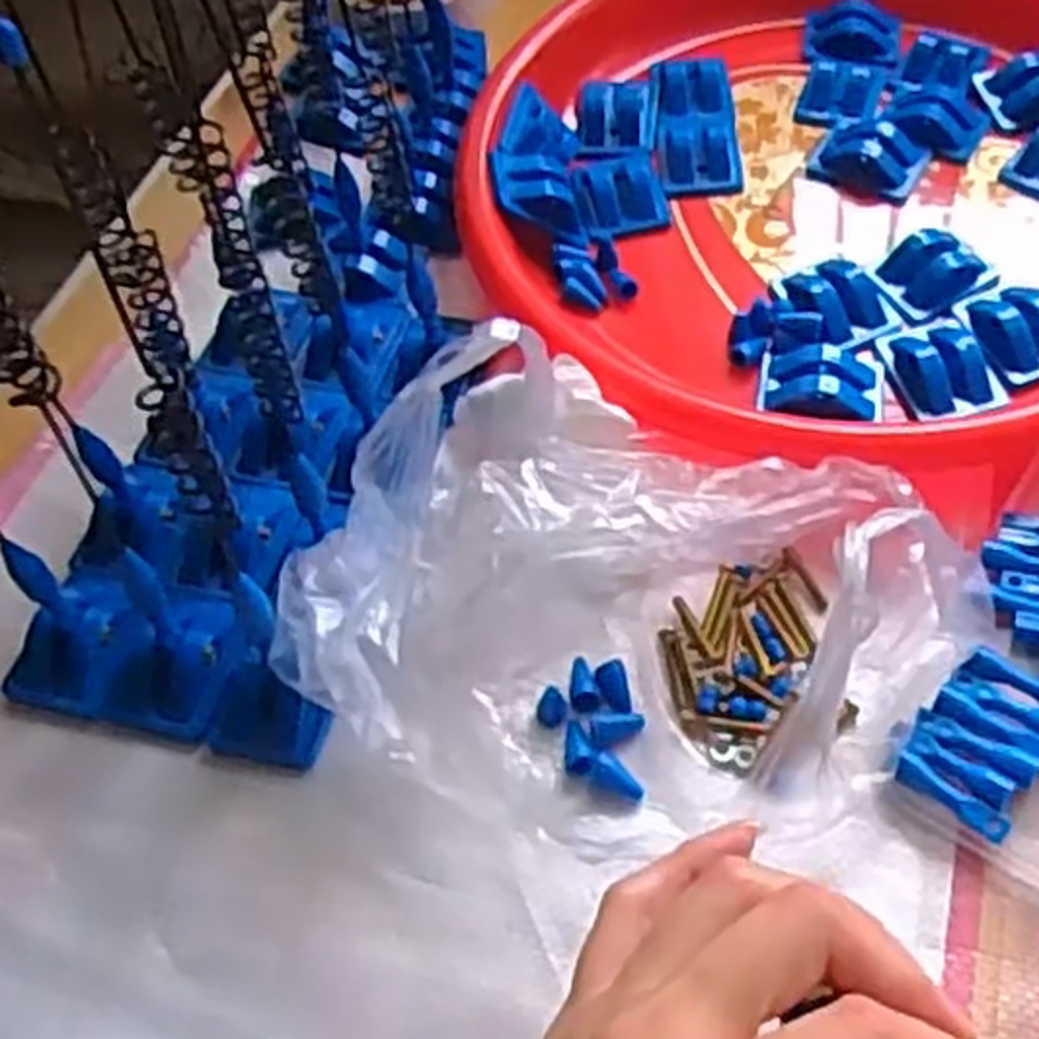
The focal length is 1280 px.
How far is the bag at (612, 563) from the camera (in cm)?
37.2
